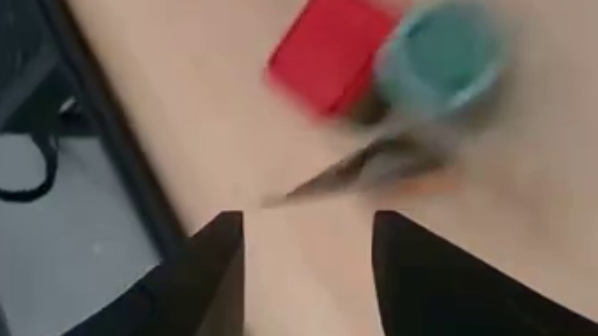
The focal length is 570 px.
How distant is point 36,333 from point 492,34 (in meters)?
1.643

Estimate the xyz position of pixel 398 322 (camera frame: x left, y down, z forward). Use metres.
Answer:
(-0.017, 0.027, 0.103)

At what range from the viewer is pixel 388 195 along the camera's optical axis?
1.120 ft

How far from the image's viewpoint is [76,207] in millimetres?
1501

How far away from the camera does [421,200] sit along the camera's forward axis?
0.334 m

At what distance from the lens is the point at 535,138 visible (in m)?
0.313

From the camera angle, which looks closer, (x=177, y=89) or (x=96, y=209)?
(x=177, y=89)

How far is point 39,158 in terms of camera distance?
151.7 cm

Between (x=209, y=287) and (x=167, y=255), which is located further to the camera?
(x=167, y=255)

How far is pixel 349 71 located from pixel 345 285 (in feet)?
0.466

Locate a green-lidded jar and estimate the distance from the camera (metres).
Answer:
(439, 64), 0.227 metres

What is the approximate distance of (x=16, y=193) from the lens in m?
1.326

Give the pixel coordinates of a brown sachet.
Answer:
(356, 172)

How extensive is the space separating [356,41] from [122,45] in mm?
214

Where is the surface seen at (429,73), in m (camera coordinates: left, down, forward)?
(-0.051, -0.038, 0.228)

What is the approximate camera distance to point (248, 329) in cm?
37.2

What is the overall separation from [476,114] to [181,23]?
20.5cm

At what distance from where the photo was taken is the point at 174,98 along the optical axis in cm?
39.3

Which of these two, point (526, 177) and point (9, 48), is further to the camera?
point (9, 48)

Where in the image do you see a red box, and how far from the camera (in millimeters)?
(331, 46), 268 millimeters
